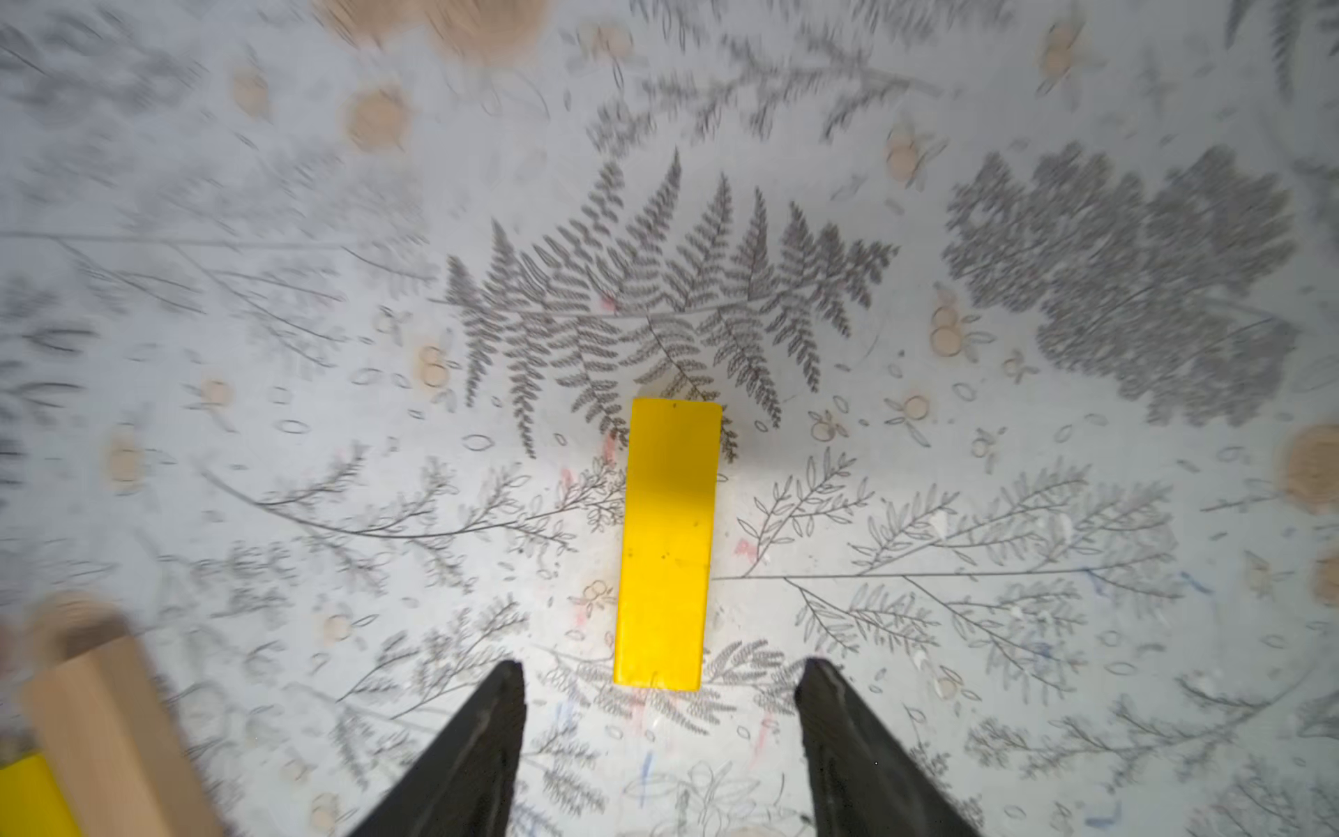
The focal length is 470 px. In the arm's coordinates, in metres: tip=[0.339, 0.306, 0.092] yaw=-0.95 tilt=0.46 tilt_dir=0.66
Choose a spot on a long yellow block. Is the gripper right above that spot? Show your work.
Long yellow block: pixel (676, 428)
Where the gripper would land: (669, 582)
Gap right in the image ≈ 0.002 m
Gap up in the image ≈ 0.048 m
Image right, in the arm's axes = (cos(yaw), sin(yaw)) = (cos(-0.95), sin(-0.95)) = (0.582, -0.813)
Image up, in the arm's axes = (-sin(yaw), cos(yaw)) = (0.813, 0.582)
Move = gap right × image right + gap up × image up = 0.002 × (0.582, -0.813) + 0.048 × (0.813, 0.582) = (0.040, 0.026) m
Target = tip + move = (0.339, 0.306) + (0.040, 0.026) = (0.379, 0.332) m
Distance to move = √(0.040² + 0.026²) = 0.048 m
Lined up (within 0.02 m)? 0.048 ≥ 0.02, so no
